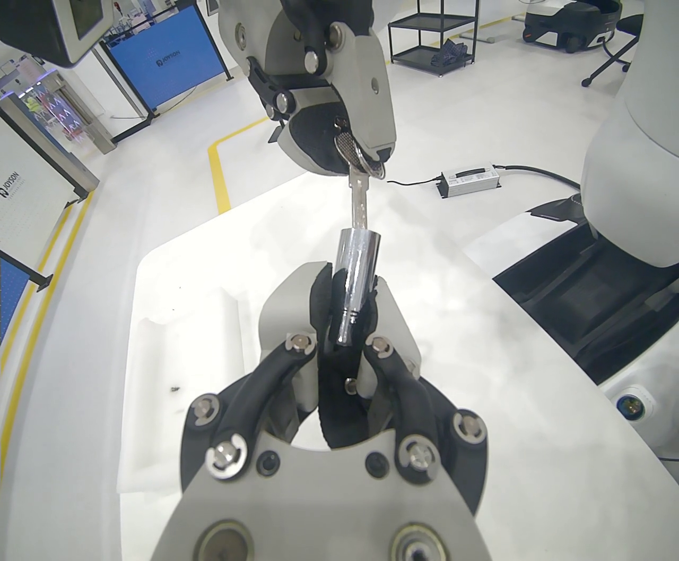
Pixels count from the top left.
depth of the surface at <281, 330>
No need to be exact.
Depth: 91 mm.
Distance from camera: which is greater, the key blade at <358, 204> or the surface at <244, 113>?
The surface at <244, 113> lies farther out.
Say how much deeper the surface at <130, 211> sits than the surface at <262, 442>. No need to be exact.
Looks like 2219 mm.
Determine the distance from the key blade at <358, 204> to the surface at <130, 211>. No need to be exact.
Approximately 2898 mm.
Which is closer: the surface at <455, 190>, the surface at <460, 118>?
The surface at <455, 190> is closest.
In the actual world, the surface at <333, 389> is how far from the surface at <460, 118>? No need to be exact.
Just about 2203 mm.
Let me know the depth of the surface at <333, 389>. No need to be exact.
Looks like 105 mm.
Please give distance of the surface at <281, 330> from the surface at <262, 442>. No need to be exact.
About 36 mm, straight-line.
